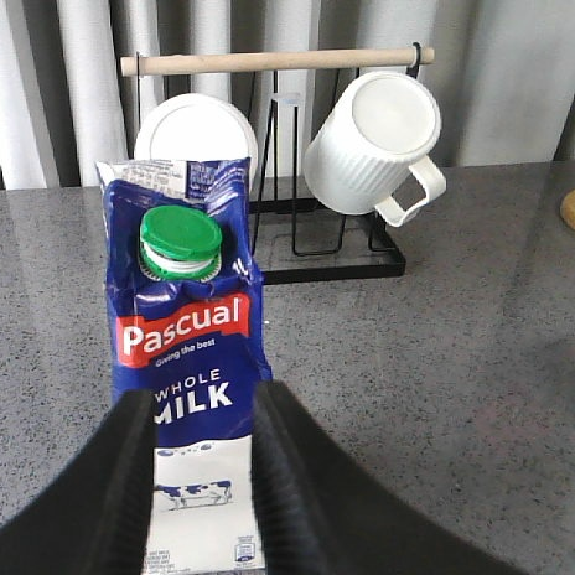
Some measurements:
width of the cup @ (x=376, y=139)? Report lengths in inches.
3.9 inches
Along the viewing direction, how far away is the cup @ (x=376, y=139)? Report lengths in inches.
16.9 inches
